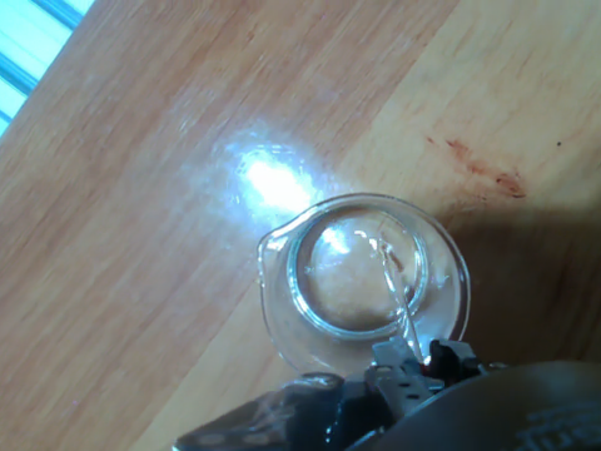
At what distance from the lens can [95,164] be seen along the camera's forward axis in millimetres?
326

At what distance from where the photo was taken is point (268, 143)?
1.046 feet

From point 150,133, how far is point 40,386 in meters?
0.158

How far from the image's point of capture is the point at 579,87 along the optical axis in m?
0.306

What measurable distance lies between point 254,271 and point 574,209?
180 millimetres

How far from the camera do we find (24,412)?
1.094ft

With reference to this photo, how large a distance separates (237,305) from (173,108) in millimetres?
116

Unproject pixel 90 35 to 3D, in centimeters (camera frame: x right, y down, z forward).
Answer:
(-11.7, -10.6, 32.5)

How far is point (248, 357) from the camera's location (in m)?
0.323

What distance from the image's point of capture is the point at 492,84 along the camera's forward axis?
0.309 m

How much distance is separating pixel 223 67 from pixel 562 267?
21.9cm

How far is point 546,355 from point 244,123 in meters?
0.212

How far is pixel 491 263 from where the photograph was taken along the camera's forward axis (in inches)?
12.27

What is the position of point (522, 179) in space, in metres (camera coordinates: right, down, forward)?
(0.123, -0.025, 0.309)

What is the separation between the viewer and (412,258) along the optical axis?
31.3 centimetres

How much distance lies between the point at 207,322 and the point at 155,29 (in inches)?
6.57

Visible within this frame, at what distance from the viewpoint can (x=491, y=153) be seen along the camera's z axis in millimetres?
310

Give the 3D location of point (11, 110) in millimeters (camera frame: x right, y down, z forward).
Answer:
(-164, -65, 331)
